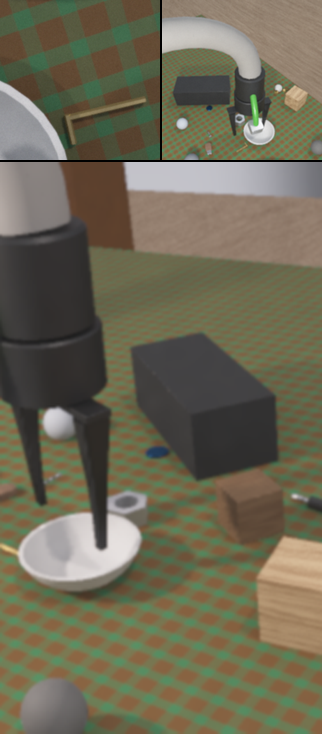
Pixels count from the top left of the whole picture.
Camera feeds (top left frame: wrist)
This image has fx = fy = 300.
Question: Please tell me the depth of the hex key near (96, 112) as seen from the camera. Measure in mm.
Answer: 135 mm, roughly.

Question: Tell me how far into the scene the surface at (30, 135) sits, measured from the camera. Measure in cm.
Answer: I'd say 12.3 cm.

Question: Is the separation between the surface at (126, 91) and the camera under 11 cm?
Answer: No.

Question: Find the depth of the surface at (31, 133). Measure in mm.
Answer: The camera is 122 mm from the surface at (31, 133).

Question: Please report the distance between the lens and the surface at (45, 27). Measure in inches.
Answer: The depth is 5.1 in.

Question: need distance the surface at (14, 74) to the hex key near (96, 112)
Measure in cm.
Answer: approx 4.0 cm

